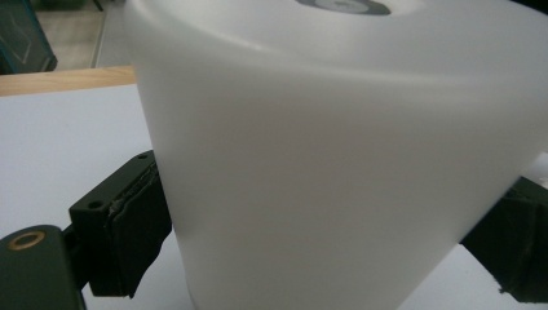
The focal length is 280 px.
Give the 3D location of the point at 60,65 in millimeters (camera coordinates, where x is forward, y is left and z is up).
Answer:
(1743, 1335, 561)

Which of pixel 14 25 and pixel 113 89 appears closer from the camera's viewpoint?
pixel 113 89

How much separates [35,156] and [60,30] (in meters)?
2.697

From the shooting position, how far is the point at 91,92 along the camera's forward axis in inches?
9.62

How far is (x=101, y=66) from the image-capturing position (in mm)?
1771

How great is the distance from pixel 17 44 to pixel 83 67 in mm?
519

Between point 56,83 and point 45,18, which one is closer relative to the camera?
point 56,83

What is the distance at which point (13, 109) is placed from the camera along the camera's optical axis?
0.218m

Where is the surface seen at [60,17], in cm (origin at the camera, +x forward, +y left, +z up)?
(240.1, 183.8, 118.6)

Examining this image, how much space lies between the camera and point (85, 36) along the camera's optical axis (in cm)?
214.2

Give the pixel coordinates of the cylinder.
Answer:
(336, 160)

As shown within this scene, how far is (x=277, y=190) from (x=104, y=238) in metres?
0.045

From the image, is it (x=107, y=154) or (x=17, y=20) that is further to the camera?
(x=17, y=20)

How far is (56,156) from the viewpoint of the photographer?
18.4 cm

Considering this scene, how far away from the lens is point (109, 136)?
203mm

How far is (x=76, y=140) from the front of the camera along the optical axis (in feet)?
0.647

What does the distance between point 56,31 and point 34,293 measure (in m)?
2.853

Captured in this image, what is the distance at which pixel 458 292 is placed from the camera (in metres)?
0.136
